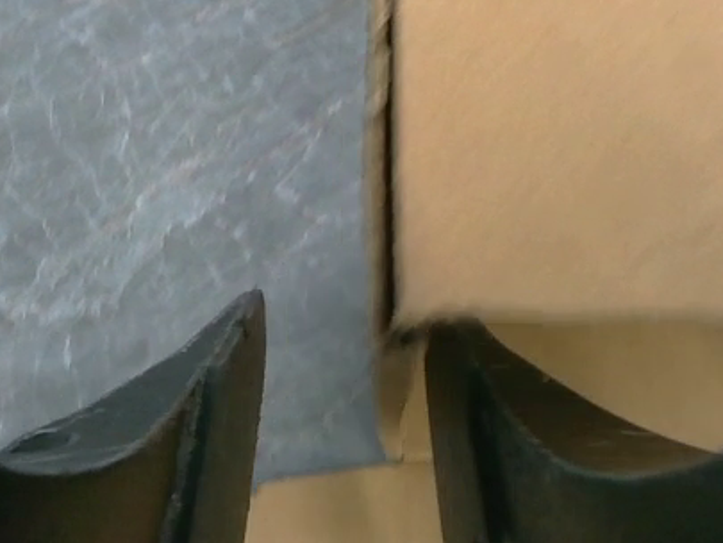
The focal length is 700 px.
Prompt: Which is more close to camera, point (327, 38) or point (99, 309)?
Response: point (99, 309)

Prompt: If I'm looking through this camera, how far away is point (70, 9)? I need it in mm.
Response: 341

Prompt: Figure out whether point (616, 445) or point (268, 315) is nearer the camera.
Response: point (616, 445)

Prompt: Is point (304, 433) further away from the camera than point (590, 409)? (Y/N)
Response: Y

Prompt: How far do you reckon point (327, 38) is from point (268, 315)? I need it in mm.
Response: 140

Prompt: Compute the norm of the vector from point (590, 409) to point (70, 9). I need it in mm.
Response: 341

